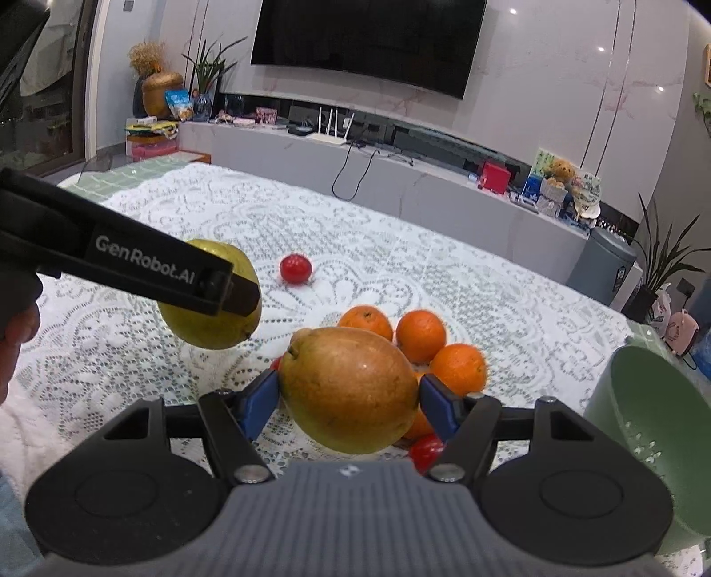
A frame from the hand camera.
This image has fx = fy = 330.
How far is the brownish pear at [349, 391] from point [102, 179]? ~27.1 inches.
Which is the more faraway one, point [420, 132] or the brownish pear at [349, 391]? Point [420, 132].
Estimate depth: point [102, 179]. ~19.9 inches.
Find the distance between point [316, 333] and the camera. ~5.6 inches.
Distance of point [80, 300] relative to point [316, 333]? ~10.5 inches.
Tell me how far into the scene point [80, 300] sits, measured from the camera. ~9.6 inches.
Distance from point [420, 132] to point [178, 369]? ~70.0 inches.
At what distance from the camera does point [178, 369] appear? ~8.7 inches.
